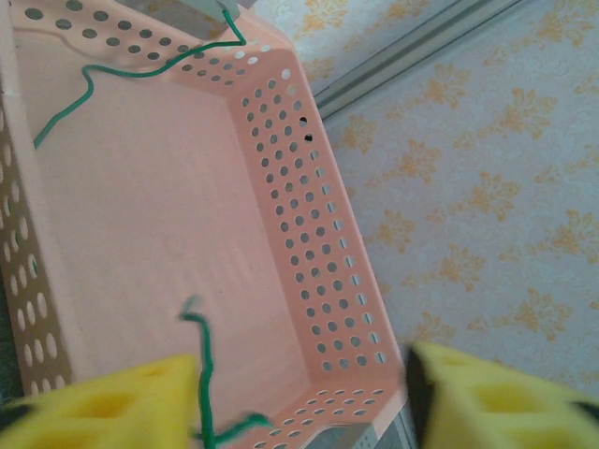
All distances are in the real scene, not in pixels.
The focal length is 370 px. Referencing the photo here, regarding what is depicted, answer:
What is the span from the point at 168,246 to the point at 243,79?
6.53 inches

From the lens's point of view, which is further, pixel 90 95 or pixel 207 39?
pixel 207 39

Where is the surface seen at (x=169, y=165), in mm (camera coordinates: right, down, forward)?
(-90, -43, 264)

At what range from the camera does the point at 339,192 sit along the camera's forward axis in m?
0.286

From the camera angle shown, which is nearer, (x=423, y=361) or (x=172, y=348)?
(x=423, y=361)

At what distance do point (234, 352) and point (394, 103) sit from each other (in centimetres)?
37.3

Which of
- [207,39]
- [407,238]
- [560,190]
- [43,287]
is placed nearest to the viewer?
[43,287]

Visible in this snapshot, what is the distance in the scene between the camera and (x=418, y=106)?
45.9cm

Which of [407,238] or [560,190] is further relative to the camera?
[407,238]

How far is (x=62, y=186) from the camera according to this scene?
0.200 m

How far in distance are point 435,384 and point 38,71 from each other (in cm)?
25.4

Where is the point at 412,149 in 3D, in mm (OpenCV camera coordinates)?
(149, -97, 468)

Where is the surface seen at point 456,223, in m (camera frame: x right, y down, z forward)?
(0.195, -0.003, 0.444)

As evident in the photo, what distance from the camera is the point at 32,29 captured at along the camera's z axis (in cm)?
20.8

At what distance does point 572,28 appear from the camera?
1.203ft

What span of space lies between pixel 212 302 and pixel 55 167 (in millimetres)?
126

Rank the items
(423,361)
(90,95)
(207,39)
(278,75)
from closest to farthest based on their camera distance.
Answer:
(423,361)
(90,95)
(207,39)
(278,75)

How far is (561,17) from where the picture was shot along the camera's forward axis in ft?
1.219

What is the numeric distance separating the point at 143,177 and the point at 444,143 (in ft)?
1.157

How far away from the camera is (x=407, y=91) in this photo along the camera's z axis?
18.31 inches

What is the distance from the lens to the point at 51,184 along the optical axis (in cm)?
19.6

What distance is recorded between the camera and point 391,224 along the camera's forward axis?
49.0cm

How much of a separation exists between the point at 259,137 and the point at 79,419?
11.20 inches
